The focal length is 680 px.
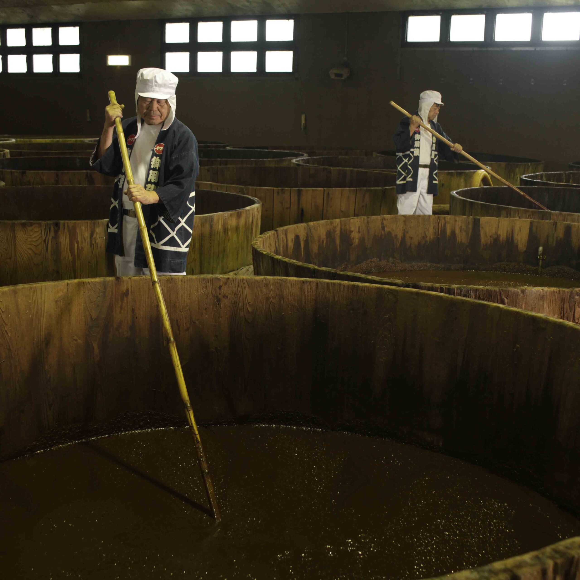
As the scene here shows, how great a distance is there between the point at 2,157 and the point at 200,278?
20.0ft

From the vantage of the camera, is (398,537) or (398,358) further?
(398,358)

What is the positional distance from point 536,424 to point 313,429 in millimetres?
821

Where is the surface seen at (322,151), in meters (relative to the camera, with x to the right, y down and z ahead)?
(0.51, -2.22, 10.88)

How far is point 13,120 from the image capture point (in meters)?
16.6

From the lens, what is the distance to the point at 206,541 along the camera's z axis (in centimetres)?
192

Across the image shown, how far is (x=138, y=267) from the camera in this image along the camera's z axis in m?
3.07

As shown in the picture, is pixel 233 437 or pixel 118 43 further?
pixel 118 43

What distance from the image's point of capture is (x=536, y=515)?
6.86ft

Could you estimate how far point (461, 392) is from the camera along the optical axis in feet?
7.73

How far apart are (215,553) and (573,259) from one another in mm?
3335

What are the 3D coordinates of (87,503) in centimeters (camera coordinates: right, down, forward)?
(-62, 66, 210)

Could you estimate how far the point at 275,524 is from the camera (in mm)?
2014

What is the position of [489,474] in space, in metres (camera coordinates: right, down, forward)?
(0.67, 0.62, 2.30)

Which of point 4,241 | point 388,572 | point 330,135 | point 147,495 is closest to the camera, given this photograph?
point 388,572

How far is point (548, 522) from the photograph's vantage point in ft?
6.76

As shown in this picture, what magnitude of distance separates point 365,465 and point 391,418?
0.79 ft

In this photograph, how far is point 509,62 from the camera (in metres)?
11.3

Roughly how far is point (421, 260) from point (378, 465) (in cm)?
252

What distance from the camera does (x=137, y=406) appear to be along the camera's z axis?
2.57 m

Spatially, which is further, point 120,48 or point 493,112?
point 120,48

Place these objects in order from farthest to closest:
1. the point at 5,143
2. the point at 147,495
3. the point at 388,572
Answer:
the point at 5,143 → the point at 147,495 → the point at 388,572

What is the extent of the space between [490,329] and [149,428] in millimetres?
1304
